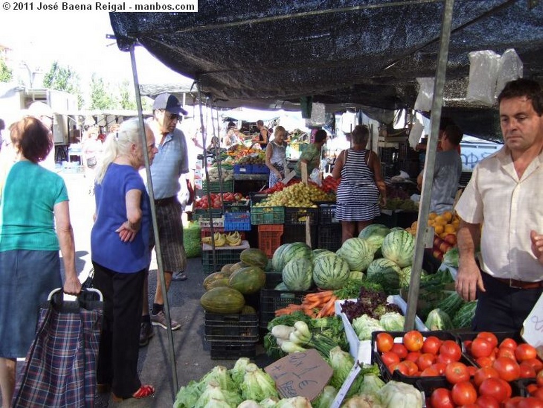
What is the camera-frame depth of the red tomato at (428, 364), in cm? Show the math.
Edges: (426, 353), (426, 376)
True size across the line of sight ≈ 10.4 cm
Size in pixels = 376 - 353 = 23 px
Focal length ≈ 450 px
Depth = focal length · true size / size in pixels = 450 · 10.4 / 23 = 203.5 cm
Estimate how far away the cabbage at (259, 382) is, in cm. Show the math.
Edges: (239, 387), (276, 387)
True size across the line of sight ≈ 16.5 cm
Size in pixels = 276 - 239 = 37 px
Depth = focal length · true size / size in pixels = 450 · 16.5 / 37 = 200.7 cm
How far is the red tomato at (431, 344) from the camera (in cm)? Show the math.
Edges: (433, 336), (429, 353)
True size across the line of sight ≈ 8.5 cm
Size in pixels = √((433 - 429)² + (353 - 336)²) = 17 px
Depth = focal length · true size / size in pixels = 450 · 8.5 / 17 = 225.0 cm
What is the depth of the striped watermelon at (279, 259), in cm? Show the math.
Edges: (285, 243), (276, 271)
True size across the line of sight ≈ 33.2 cm
Size in pixels = √((285 - 276)² + (271 - 243)²) = 29 px
Depth = focal length · true size / size in pixels = 450 · 33.2 / 29 = 515.2 cm
